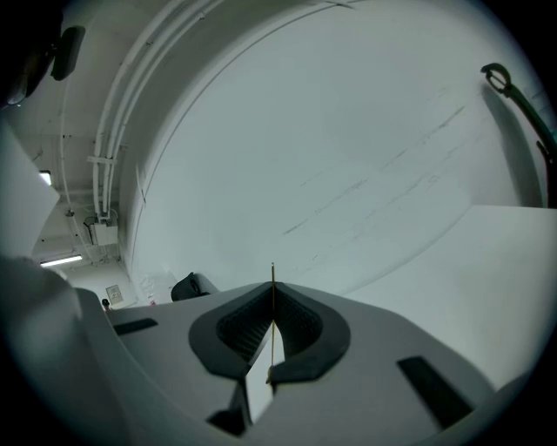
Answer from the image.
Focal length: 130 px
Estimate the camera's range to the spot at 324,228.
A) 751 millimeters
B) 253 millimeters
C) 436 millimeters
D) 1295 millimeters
C)
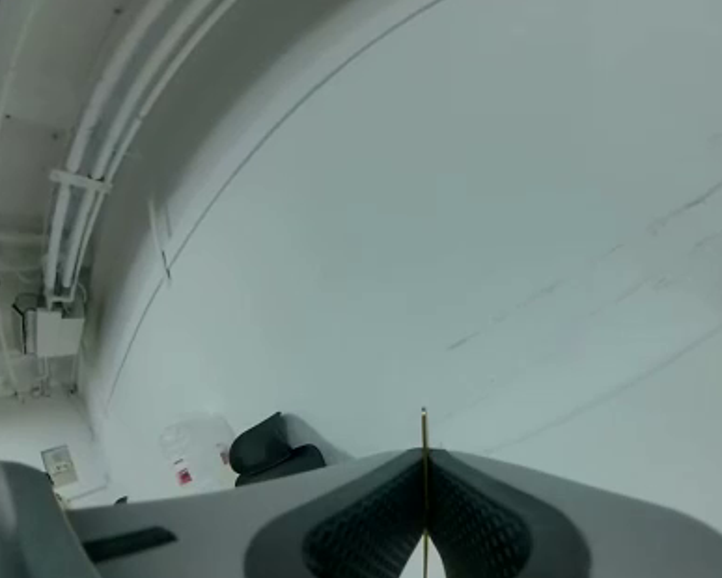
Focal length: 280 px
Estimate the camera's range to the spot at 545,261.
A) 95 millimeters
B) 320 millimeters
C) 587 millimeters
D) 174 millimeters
C)
